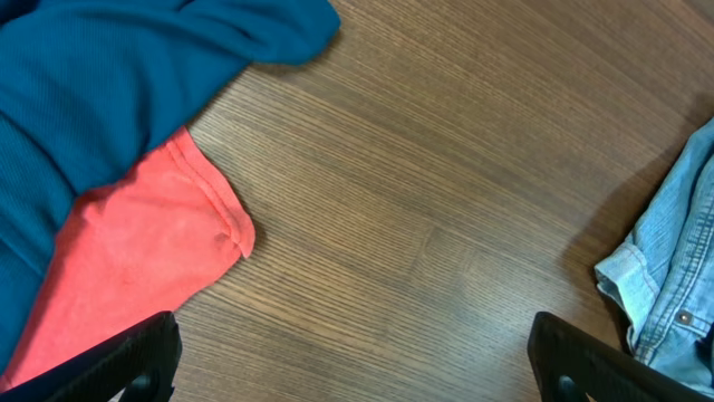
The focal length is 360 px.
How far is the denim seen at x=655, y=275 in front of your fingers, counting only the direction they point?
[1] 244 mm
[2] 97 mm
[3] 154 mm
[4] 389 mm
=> [3] 154 mm
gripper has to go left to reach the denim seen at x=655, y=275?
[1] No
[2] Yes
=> [1] No
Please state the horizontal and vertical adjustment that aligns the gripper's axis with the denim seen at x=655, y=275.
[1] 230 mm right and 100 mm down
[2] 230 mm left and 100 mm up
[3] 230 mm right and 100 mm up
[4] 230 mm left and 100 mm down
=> [1] 230 mm right and 100 mm down
